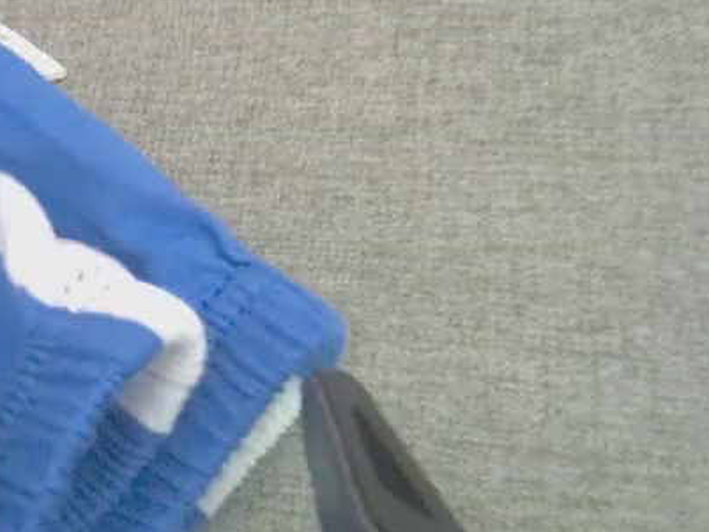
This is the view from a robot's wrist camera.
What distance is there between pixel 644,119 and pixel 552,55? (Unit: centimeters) 1.7 centimeters
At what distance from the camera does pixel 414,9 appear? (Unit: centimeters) 15.9 centimeters
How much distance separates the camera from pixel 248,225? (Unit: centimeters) 14.1 centimeters
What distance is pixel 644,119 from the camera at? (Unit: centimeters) 14.6 centimeters
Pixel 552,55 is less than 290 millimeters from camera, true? Yes
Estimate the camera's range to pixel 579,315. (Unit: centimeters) 13.2 centimeters
